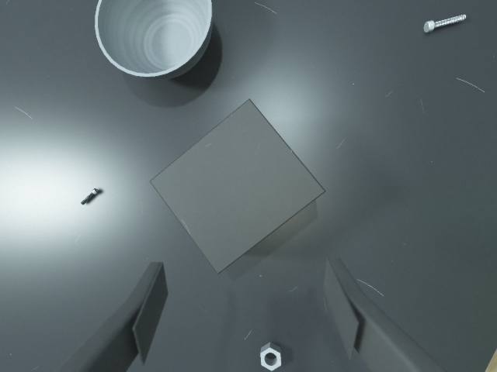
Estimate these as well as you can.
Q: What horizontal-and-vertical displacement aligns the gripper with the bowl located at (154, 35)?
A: Left 98mm and up 121mm.
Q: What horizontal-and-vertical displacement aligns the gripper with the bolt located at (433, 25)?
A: Right 180mm and up 123mm.
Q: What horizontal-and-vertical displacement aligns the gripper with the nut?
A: Right 23mm and down 183mm.
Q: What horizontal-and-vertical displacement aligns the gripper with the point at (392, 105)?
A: Right 147mm and up 52mm.
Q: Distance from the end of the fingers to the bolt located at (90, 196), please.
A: 254mm.
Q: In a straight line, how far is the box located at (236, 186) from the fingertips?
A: 101mm.
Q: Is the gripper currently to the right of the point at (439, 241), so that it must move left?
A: No.
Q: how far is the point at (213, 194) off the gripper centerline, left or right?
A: Left 24mm.
